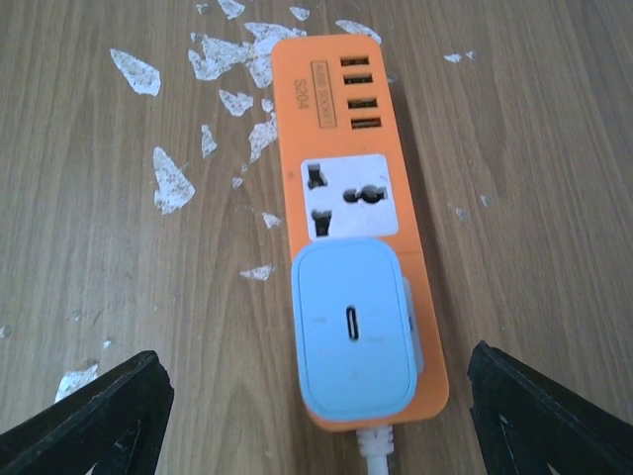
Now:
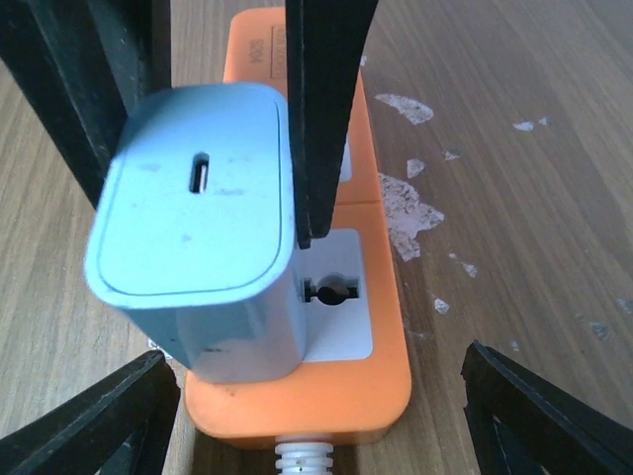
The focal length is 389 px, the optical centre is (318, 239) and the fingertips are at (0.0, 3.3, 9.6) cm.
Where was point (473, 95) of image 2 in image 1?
[418, 26]
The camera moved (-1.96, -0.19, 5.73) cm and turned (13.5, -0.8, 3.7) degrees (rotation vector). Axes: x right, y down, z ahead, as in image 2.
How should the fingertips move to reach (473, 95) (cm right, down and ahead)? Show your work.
Same point in image 1: (418, 26)
Lens distortion: small
With the camera's turn undone = (418, 26) rotated by (-13.5, 0.8, -3.7) degrees = (404, 127)
Parallax in x = 404 − 473 = -69 px
Pixels from centre = 404 − 318 = 86 px
Depth = (focal length × move right − pixels from centre × move ahead) / parallax = (389 × (-1.96) − 86 × 5.73) / (-69) = (-762.44 − 492.78) / (-69) = -1255.22 / (-69) = 18.2 cm
Right of the camera = (x − centre x) × depth / focal length = (473 − 318) × 18.2 / 389 = 7.3 cm
Down from the camera = (y − centre y) × depth / focal length = (95 − 239) × 18.2 / 389 = -6.7 cm
Offset = (right, down, depth) − fingertips = (7.3, -6.7, 18.2) − (0.0, 3.3, 9.6) = (7.3, -10.0, 8.6) cm
Between the fingers? no
